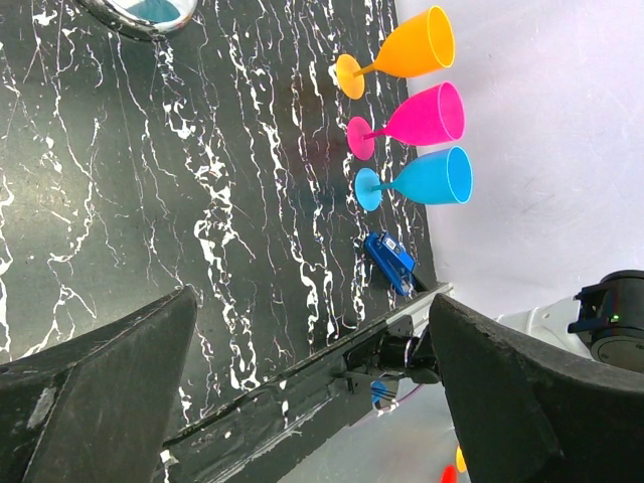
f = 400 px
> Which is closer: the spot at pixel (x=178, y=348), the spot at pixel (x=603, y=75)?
the spot at pixel (x=178, y=348)
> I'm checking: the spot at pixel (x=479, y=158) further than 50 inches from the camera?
no
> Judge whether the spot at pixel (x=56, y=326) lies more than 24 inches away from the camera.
no
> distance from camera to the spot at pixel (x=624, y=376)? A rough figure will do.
3 inches
